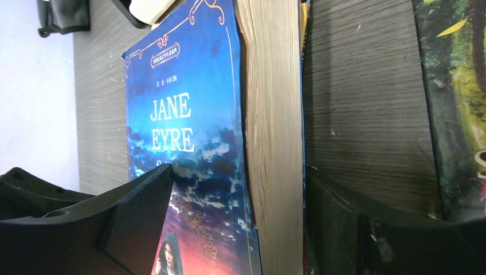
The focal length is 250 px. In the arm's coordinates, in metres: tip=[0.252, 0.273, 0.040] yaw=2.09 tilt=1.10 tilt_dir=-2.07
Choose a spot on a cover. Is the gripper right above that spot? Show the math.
Cover: at (451, 20)
Spot straight below the gripper: (235, 170)
Offset right in the picture ≈ 0.098 m
Offset up in the picture ≈ 0.063 m
Picture right, in the arm's axes = (cos(yaw), sin(yaw)) = (cos(2.09), sin(2.09)) = (-0.496, 0.868)
Picture up, in the arm's axes = (-sin(yaw), cos(yaw)) = (-0.868, -0.496)
Move = offset right × picture right + offset up × picture up = 0.098 × (-0.496, 0.868) + 0.063 × (-0.868, -0.496) = (-0.103, 0.054) m
Target = tip + move = (0.252, 0.273) + (-0.103, 0.054) = (0.149, 0.327) m
Length of the move = √((-0.103)² + 0.054²) = 0.116 m
Lined up (within 0.02 m)? 0.116 ≥ 0.02, so no
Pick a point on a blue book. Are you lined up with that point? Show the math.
Blue book: at (184, 120)
Spot straight below the gripper: (235, 170)
Offset right in the picture ≈ -0.017 m
Offset up in the picture ≈ 0.031 m
Picture right, in the arm's axes = (cos(yaw), sin(yaw)) = (cos(2.09), sin(2.09)) = (-0.496, 0.868)
Picture up, in the arm's axes = (-sin(yaw), cos(yaw)) = (-0.868, -0.496)
Move = offset right × picture right + offset up × picture up = -0.017 × (-0.496, 0.868) + 0.031 × (-0.868, -0.496) = (-0.018, -0.030) m
Target = tip + move = (0.252, 0.273) + (-0.018, -0.030) = (0.234, 0.243) m
Length of the move = √((-0.018)² + (-0.030)²) = 0.035 m
Lined up (within 0.02 m)? 0.035 ≥ 0.02, so no
